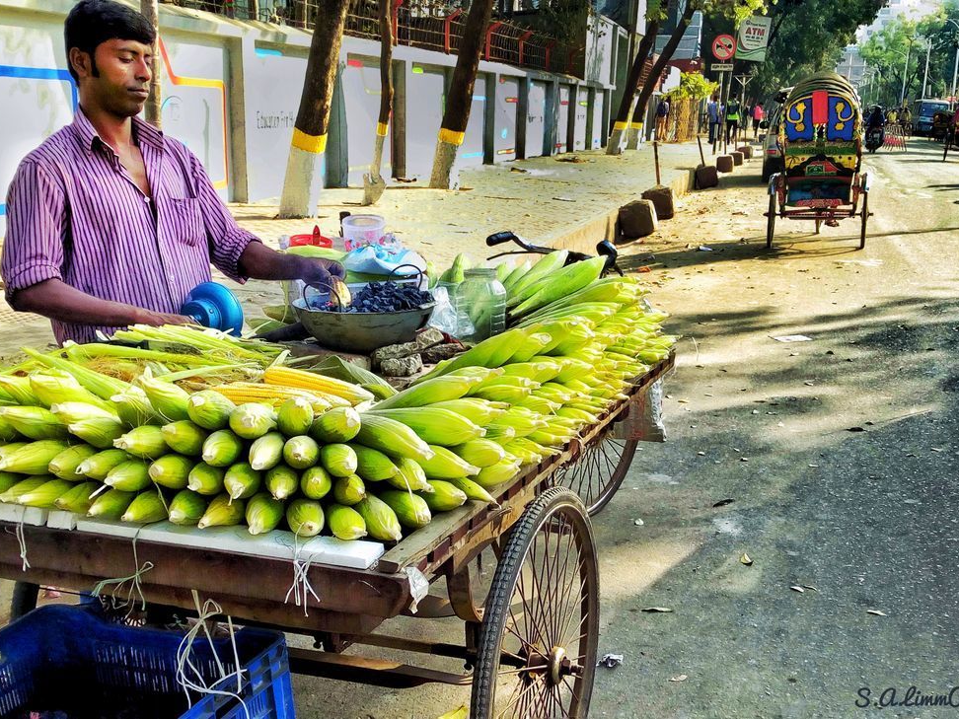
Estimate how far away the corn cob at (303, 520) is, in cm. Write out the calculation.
Edges: (286, 517), (325, 517)
True size ≈ 7.5 cm
Size in pixels = 325 − 286 = 39 px
Focal length ≈ 920 px
Distance = focal length × true size ÷ size in pixels = 920 × 7.5 ÷ 39 = 176.9 cm
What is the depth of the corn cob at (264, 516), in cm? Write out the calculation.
Edges: (264, 492), (264, 533)
True size ≈ 8.0 cm
Size in pixels = 533 − 492 = 41 px
Distance = focal length × true size ÷ size in pixels = 920 × 8.0 ÷ 41 = 179.5 cm
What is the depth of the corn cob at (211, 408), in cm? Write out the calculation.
Edges: (187, 408), (235, 408)
True size ≈ 9.7 cm
Size in pixels = 235 − 187 = 48 px
Distance = focal length × true size ÷ size in pixels = 920 × 9.7 ÷ 48 = 185.9 cm
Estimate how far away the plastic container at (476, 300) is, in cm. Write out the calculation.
Edges: (480, 267), (480, 341)
True size ≈ 26.6 cm
Size in pixels = 341 − 267 = 74 px
Distance = focal length × true size ÷ size in pixels = 920 × 26.6 ÷ 74 = 330.7 cm
